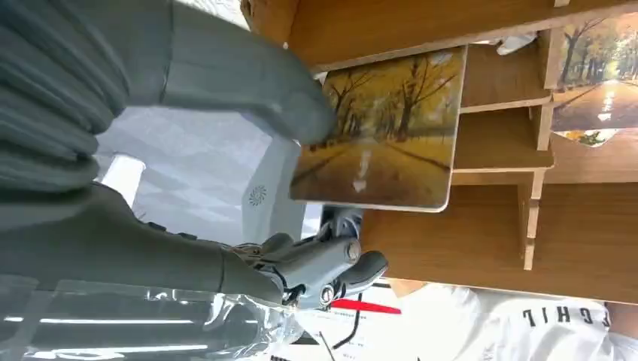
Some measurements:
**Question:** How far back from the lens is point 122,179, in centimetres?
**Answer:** The estimated depth of point 122,179 from the camera is 267.6 cm.

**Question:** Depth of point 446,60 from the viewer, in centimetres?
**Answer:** From the lens, point 446,60 is about 12.0 cm away.

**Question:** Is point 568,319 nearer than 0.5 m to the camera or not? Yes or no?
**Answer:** No.

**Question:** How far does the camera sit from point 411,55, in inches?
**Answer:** Measured from the camera, point 411,55 is 5.0 in away.

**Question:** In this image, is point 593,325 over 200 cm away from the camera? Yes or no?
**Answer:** No.

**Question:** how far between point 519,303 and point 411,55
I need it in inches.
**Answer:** In the real scene, point 519,303 and point 411,55 are separated by 29.1 in, point to point.

